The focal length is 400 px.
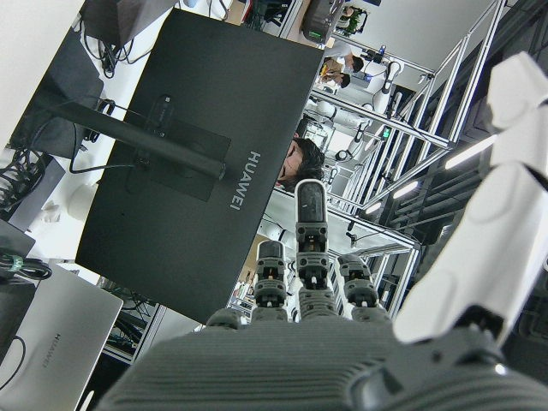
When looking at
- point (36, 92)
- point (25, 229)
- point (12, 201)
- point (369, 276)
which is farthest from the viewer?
point (25, 229)

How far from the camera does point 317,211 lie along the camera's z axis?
0.25 m

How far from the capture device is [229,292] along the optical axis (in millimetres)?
690

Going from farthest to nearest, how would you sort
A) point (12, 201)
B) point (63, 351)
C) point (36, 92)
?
point (63, 351) > point (12, 201) > point (36, 92)

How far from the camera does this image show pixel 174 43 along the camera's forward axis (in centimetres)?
75.1

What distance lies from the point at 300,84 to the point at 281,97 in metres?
0.04

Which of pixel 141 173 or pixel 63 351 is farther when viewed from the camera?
pixel 63 351

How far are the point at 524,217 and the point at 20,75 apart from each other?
1.937 ft

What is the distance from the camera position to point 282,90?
0.70 m

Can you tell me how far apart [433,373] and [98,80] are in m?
0.82

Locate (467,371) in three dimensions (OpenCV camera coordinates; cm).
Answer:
(4.0, 3.4, 8.3)

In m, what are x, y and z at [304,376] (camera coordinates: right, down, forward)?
(0.007, 0.042, 0.100)

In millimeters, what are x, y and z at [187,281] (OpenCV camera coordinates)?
(-155, 129, 703)

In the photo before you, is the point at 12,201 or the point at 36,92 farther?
the point at 12,201

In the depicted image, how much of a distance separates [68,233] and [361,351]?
3.048 ft

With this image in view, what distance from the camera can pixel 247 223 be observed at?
2.272 ft

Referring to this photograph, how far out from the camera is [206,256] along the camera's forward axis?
0.70 metres

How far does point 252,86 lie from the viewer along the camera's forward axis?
712 millimetres

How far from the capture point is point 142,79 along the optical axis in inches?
29.63

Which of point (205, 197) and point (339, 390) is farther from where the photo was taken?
point (205, 197)

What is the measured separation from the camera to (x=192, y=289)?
701 millimetres

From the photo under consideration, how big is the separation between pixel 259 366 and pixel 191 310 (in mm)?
630

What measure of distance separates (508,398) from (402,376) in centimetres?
2.7
